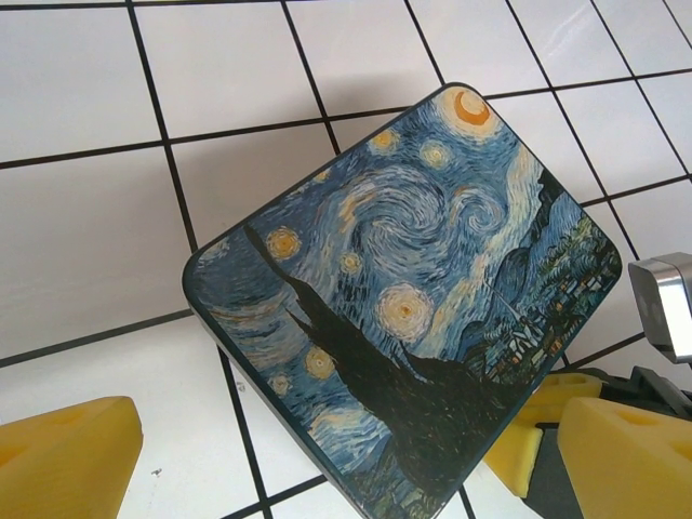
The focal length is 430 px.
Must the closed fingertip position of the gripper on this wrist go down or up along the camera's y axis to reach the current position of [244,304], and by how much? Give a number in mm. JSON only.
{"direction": "up", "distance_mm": 19}

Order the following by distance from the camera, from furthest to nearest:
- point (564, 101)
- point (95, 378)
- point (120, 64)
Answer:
point (564, 101) → point (120, 64) → point (95, 378)

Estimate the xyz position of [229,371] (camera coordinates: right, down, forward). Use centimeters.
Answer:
(-5.8, 5.6, 21.7)

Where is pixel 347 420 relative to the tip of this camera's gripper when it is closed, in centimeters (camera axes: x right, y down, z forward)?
(0.0, 2.2, 5.7)

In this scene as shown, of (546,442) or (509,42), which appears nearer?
(546,442)

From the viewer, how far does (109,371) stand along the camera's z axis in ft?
0.66

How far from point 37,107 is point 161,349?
15.1 centimetres

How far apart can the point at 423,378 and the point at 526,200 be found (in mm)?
101

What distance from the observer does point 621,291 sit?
0.985 feet

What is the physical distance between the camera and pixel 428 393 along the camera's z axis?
162 millimetres

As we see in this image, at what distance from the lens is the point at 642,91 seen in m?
0.38

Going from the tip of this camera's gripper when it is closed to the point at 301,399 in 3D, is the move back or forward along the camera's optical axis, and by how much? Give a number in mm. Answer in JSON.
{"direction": "forward", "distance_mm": 55}

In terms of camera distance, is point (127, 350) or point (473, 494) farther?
point (473, 494)

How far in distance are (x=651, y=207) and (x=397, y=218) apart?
10.62 inches

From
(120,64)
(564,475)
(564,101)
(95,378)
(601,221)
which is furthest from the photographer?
(564,101)

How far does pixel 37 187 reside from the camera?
0.22 m

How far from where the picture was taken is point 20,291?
203 millimetres

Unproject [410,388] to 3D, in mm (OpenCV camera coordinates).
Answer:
(25, 48, 160)

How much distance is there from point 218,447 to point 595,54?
1.405ft

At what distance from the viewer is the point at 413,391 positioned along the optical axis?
16.0 centimetres

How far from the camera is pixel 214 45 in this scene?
27.3 cm

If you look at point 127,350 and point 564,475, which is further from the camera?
point 127,350

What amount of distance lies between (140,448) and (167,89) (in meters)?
0.22

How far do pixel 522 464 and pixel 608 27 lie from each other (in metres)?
0.41

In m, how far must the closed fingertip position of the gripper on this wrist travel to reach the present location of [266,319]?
0.07

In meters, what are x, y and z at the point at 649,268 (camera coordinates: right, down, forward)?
(0.130, 0.003, 0.180)

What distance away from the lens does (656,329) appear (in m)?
0.18
